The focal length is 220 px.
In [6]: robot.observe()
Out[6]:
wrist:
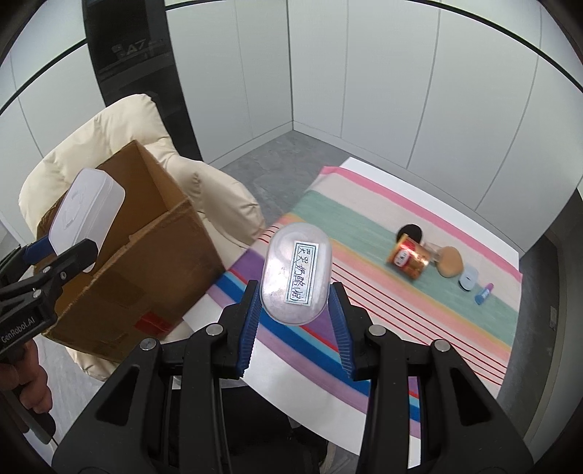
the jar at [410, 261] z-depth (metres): 0.32
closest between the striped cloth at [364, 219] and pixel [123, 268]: pixel [123, 268]
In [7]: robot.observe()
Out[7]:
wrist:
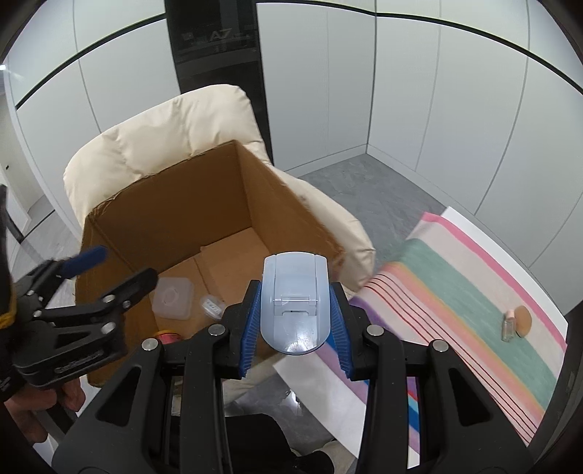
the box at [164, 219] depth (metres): 0.36
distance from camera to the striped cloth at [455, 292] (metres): 0.32
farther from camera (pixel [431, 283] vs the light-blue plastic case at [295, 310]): pixel [431, 283]
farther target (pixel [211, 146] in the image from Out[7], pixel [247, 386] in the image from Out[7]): pixel [211, 146] in the image from Out[7]
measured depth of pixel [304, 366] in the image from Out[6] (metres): 0.27
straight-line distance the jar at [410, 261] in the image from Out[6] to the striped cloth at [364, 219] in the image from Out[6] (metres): 0.14
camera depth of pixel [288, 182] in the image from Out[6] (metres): 1.21
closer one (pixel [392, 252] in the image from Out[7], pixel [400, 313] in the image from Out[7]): pixel [400, 313] in the image from Out[7]
